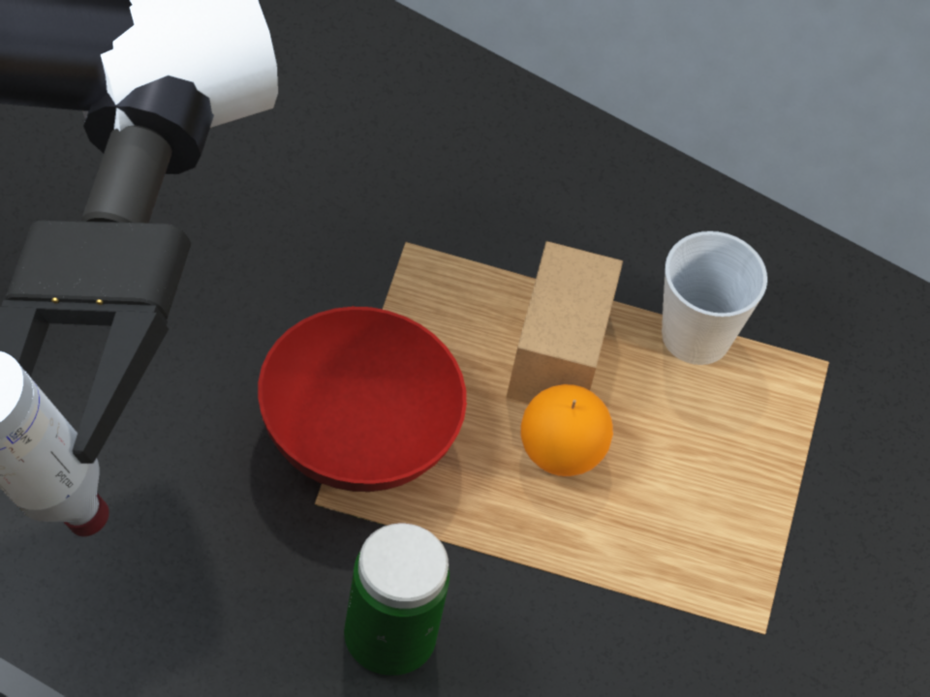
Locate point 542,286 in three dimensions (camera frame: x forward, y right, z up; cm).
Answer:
(230.3, 6.2, 5.0)

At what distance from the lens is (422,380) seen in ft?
7.554

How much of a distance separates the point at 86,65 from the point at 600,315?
52.1 centimetres

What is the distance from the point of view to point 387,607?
209.7cm

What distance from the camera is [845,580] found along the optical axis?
227.4 centimetres

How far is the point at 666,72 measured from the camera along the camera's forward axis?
11.902 feet

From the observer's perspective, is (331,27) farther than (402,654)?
Yes

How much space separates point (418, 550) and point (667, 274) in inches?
13.68

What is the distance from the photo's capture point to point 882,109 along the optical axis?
3.633 meters

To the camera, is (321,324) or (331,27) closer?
(321,324)

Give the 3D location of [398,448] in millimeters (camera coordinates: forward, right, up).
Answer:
(2288, -53, -80)

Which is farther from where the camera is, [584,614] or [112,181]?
[584,614]

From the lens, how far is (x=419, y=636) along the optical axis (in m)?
2.134

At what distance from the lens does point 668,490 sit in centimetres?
230.0

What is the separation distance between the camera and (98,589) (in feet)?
7.207

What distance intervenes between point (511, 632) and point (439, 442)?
0.534ft

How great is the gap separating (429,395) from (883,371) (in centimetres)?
38.7
